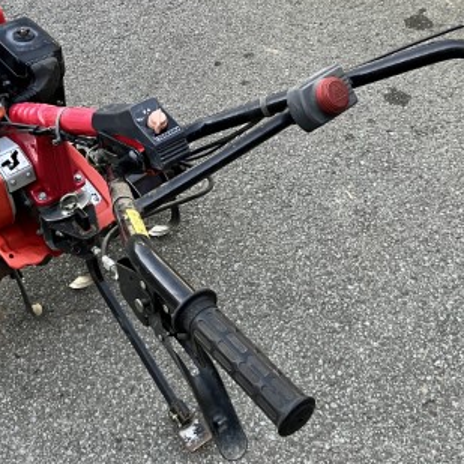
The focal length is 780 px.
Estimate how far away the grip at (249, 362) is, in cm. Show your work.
Opposite edges: (195, 303), (304, 425)
Actual size ≈ 12.9 cm
Apparent size = √((304 - 195)² + (425 - 303)²) = 164 px
Depth = focal length · actual size / apparent size = 780 · 12.9 / 164 = 61.4 cm
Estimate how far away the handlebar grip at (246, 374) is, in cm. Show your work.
Opposite edges: (187, 308), (304, 424)
Actual size ≈ 13.0 cm
Apparent size = √((304 - 187)² + (424 - 308)²) = 165 px
Depth = focal length · actual size / apparent size = 780 · 13.0 / 165 = 61.5 cm
